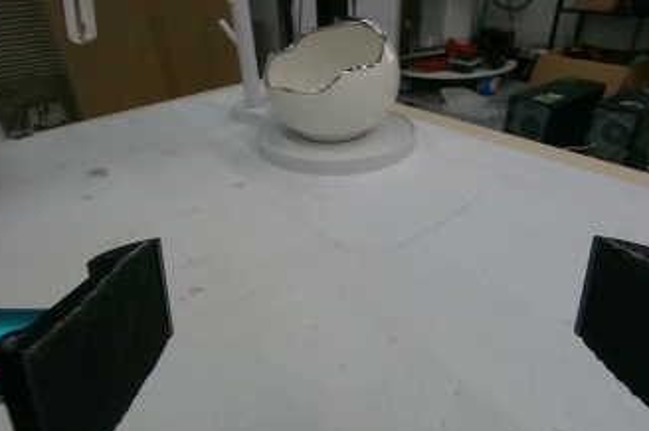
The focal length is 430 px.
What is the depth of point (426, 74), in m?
2.93
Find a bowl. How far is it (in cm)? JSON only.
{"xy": [313, 107], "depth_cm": 39.2}
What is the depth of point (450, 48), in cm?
306.2
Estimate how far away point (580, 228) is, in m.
0.31
